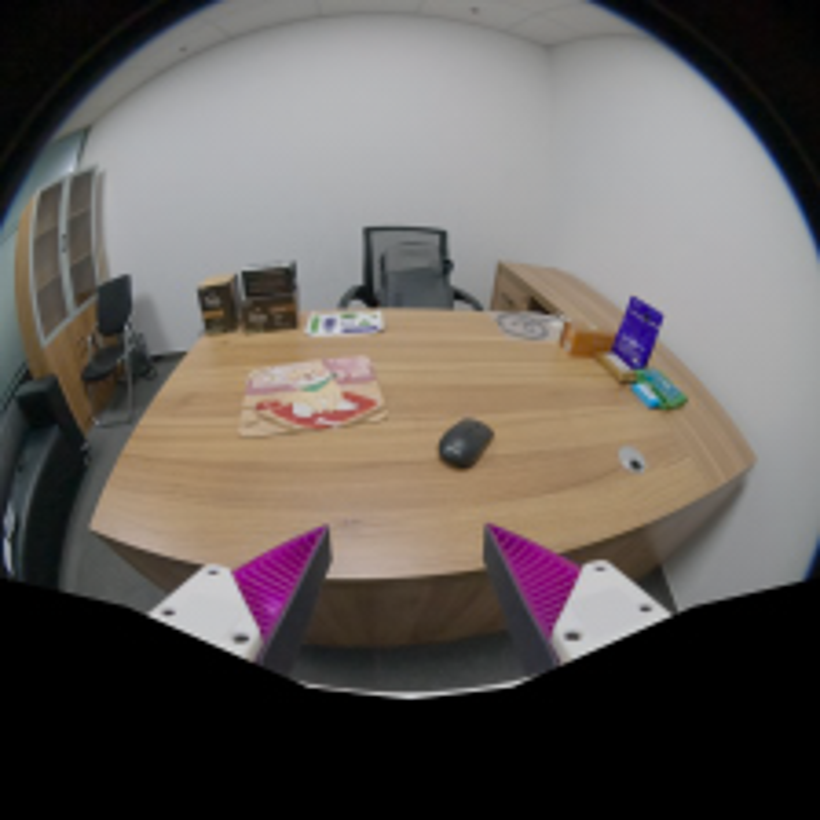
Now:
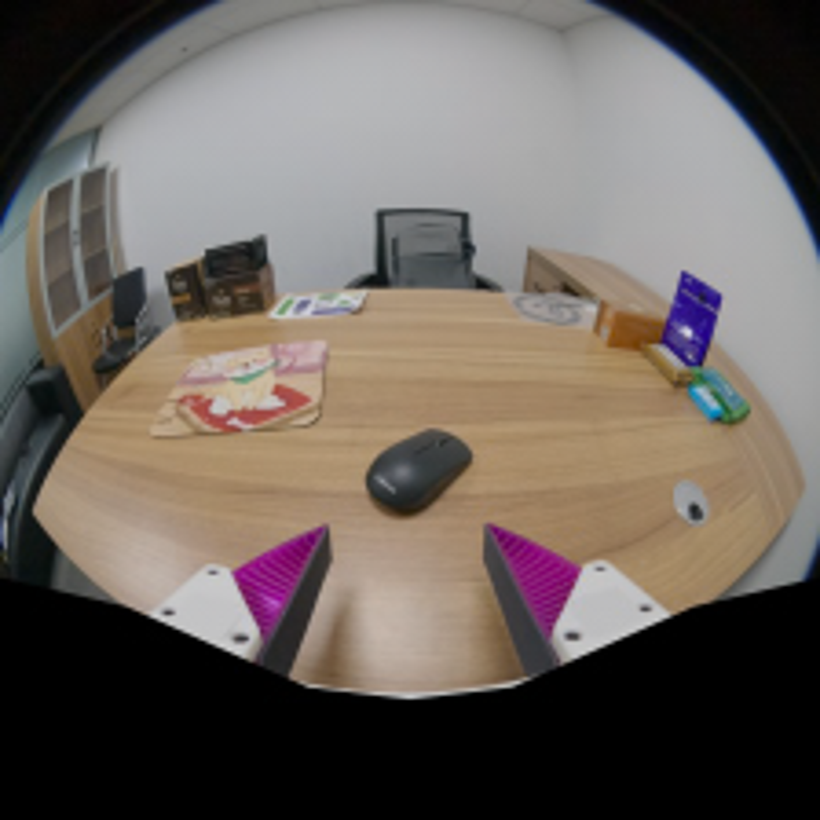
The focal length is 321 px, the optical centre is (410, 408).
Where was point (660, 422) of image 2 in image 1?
[609, 410]
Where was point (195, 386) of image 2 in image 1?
[267, 394]
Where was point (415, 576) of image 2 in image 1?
[478, 501]
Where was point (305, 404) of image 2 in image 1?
[374, 405]
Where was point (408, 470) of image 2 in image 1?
[461, 442]
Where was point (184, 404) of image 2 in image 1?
[264, 409]
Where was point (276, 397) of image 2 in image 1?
[348, 401]
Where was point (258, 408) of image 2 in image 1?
[337, 410]
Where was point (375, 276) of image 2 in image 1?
[364, 288]
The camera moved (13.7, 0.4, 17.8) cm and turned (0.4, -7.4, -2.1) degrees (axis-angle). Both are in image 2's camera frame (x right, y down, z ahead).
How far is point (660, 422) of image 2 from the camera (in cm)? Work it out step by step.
Same point in image 1: (609, 410)
Lens distortion: too large to triangulate
Depth ≈ 35.7 cm
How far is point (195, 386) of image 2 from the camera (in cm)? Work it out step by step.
Same point in image 1: (267, 394)
Lens distortion: too large to triangulate
Depth ≈ 41.3 cm
